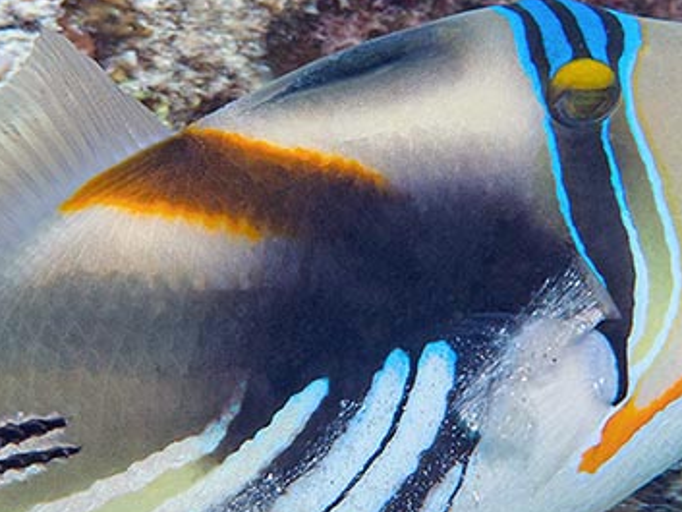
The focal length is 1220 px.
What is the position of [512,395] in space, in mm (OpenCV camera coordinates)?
(225, 182, 1585)

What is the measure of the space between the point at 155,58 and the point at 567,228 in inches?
47.9

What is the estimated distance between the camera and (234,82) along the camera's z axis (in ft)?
8.32

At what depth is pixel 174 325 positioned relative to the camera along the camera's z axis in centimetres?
151

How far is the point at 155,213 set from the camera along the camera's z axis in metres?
1.50

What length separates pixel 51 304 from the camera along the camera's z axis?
1.51 m

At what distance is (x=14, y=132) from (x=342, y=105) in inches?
16.2

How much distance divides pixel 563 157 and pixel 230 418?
531 millimetres

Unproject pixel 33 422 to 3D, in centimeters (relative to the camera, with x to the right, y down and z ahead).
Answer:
(-38, 21, 153)

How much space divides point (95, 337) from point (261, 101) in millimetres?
361

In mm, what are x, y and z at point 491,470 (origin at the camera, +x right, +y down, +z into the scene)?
(203, 289, 1632)

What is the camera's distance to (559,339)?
156cm

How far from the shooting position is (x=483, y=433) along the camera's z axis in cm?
161

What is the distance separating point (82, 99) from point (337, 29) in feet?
3.69

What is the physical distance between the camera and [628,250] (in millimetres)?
1535

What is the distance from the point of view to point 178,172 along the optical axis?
1516 millimetres

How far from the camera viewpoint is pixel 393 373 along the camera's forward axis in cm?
156

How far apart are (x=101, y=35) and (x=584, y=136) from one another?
1.26 meters
